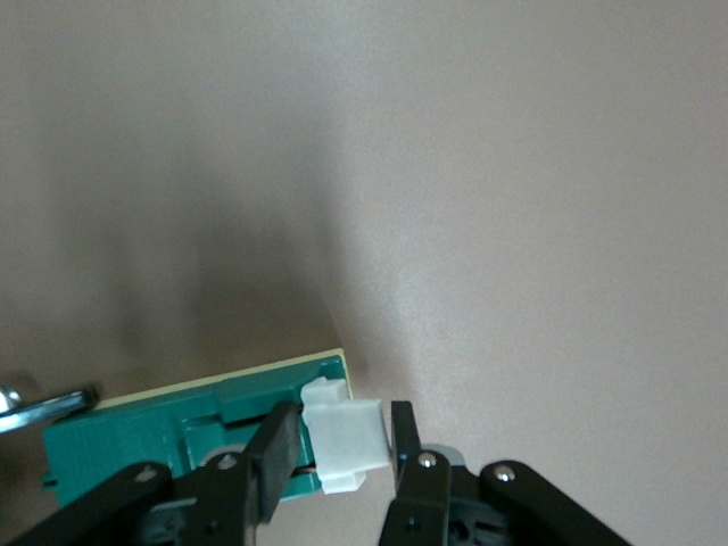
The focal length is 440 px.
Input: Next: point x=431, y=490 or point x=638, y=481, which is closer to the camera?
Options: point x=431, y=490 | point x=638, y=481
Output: point x=431, y=490
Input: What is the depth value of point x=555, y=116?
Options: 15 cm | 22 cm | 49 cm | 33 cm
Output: 22 cm
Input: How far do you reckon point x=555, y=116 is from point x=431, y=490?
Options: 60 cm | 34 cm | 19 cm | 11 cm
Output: 19 cm
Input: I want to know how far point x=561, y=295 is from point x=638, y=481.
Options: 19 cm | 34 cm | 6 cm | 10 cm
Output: 10 cm
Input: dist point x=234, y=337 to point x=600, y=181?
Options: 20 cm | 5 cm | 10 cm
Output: 20 cm
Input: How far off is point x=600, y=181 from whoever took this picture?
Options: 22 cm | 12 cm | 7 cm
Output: 22 cm
